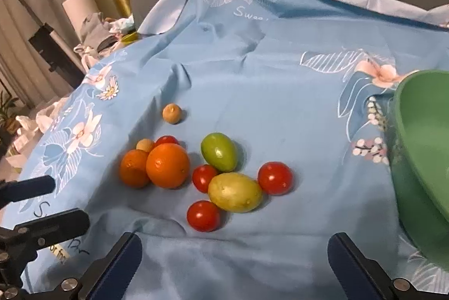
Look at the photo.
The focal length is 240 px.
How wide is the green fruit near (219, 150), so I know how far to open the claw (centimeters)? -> Best guess: 3.2 centimeters.
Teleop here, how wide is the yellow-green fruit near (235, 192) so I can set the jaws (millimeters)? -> 33 millimeters wide.
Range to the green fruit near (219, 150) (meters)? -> It's roughly 0.228 meters from the lens.
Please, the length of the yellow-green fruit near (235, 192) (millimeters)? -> I'd guess 47 millimeters.
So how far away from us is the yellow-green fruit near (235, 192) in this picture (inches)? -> Roughly 7.5 inches from the viewpoint.
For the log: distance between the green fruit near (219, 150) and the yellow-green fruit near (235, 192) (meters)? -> They're about 0.053 meters apart.
